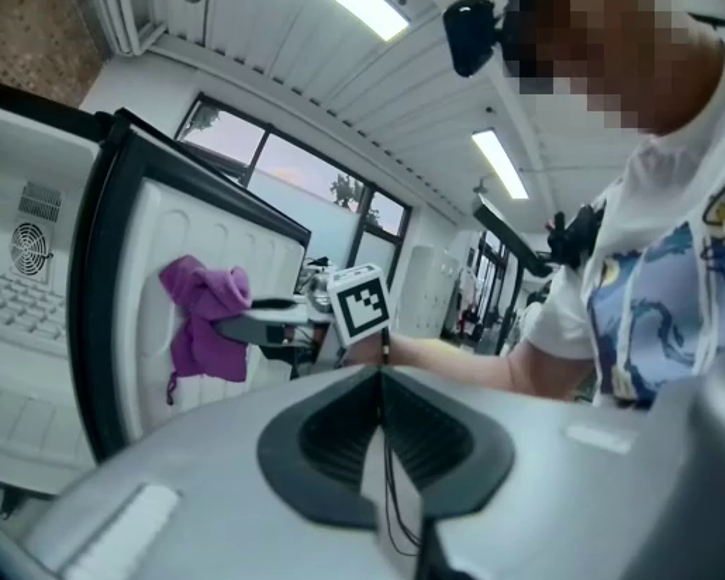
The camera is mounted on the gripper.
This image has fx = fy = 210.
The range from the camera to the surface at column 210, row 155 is 166 cm.
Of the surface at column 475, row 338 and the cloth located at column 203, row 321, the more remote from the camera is the surface at column 475, row 338.
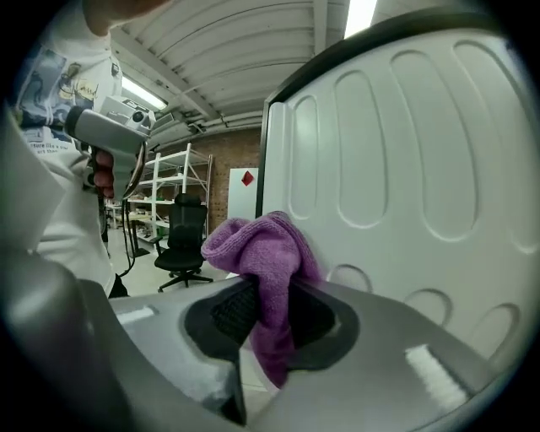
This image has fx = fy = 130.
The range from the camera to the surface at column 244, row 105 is 178 cm.
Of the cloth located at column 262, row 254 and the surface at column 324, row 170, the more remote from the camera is the surface at column 324, row 170.
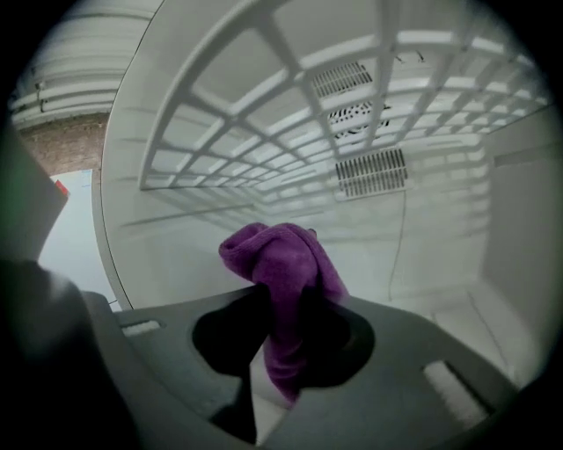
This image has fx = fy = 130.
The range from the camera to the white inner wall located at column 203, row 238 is 13 cm.
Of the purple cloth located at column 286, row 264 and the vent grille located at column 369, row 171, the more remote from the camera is the vent grille.
